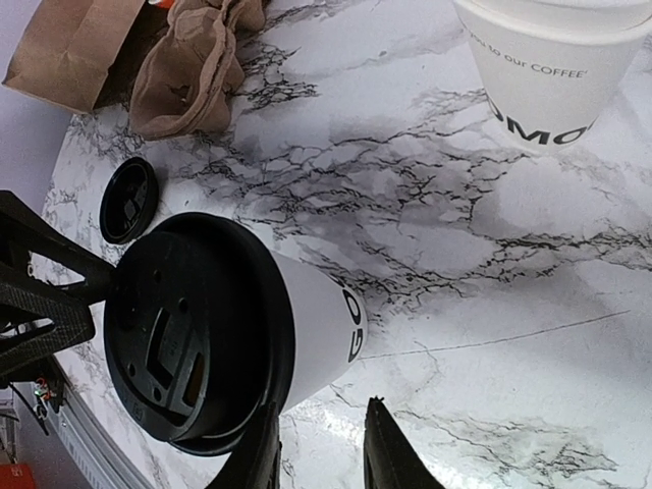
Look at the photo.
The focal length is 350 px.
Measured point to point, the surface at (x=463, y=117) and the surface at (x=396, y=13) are 11cm apart.
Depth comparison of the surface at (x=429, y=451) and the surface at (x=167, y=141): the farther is the surface at (x=167, y=141).
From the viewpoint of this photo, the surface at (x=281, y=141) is 25cm away.
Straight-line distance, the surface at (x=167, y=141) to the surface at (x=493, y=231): 31cm.
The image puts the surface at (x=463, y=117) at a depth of 19cm.
